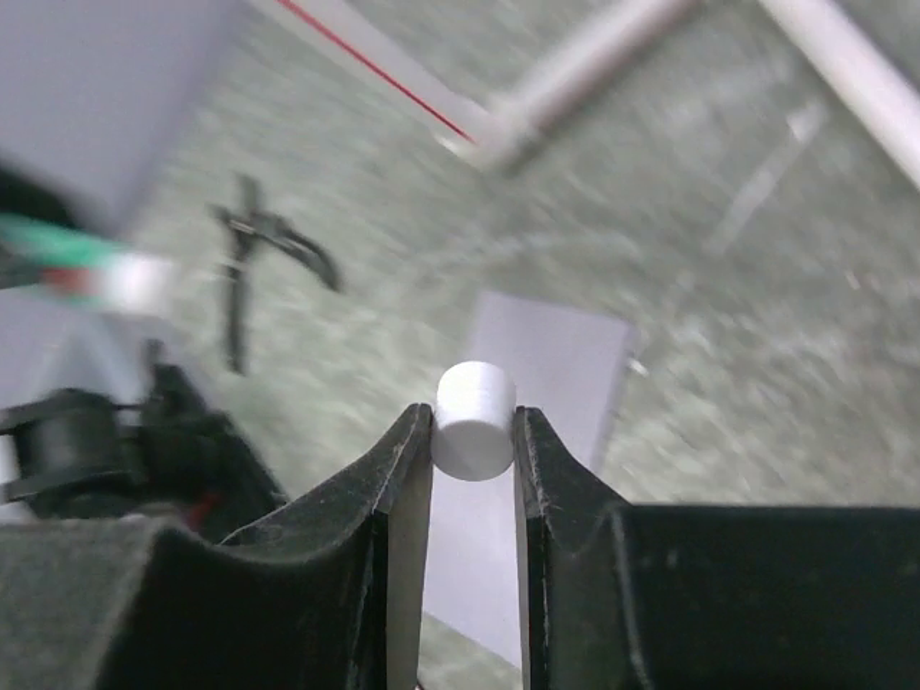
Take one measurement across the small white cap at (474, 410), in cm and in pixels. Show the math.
Physical size ~ 2.8 cm
Edge pixels: (474, 361), (474, 480)
Apparent size = 480 - 361 = 119 px
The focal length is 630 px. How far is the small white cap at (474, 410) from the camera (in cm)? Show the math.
Distance from the camera = focal length * physical size / apparent size = 630 * 2.8 / 119 = 14.8 cm
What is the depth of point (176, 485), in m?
0.484
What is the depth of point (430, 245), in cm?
45.7
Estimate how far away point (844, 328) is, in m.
0.322
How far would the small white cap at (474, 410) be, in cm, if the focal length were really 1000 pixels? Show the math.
Distance from the camera = focal length * physical size / apparent size = 1000 * 2.8 / 119 = 23.5 cm
